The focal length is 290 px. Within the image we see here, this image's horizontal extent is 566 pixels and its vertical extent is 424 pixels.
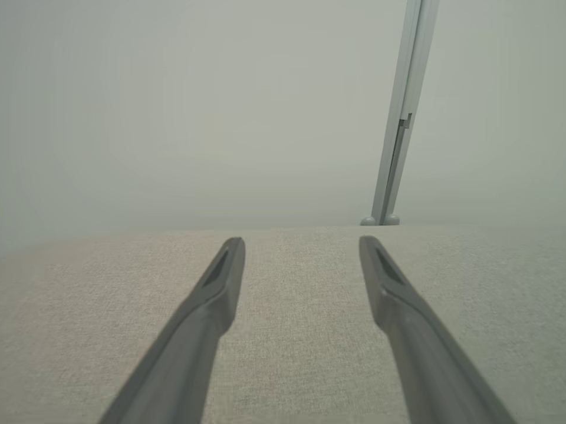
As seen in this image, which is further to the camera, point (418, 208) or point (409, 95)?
point (418, 208)

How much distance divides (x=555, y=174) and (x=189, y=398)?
1.056m

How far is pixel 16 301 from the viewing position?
11.65 inches

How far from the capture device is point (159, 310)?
0.892 ft

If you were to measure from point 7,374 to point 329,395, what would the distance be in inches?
9.55

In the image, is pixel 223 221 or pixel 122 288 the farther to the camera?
pixel 223 221

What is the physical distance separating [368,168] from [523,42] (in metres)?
0.446

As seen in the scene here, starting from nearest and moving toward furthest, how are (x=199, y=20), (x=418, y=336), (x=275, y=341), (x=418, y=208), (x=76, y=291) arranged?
(x=418, y=336) → (x=275, y=341) → (x=76, y=291) → (x=199, y=20) → (x=418, y=208)

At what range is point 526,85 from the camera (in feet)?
2.093

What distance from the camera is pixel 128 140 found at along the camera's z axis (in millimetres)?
639

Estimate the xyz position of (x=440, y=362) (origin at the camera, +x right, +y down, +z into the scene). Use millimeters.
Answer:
(33, 32, 55)

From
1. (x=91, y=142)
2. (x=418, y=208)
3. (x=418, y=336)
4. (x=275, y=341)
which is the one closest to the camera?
(x=418, y=336)

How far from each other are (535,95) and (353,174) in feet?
1.605

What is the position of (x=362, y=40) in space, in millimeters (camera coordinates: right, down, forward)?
(163, -354, 588)

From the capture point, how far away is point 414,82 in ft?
2.075

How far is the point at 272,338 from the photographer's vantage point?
0.238 metres

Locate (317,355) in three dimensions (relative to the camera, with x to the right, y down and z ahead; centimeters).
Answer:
(2.7, 11.5, 22.2)

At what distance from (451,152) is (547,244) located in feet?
1.210

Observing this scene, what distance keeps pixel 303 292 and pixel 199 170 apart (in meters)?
0.474

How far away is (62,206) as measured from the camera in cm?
68.7

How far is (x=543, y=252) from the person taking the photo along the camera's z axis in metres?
0.369

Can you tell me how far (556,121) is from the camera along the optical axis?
2.219ft

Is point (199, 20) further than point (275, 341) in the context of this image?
Yes
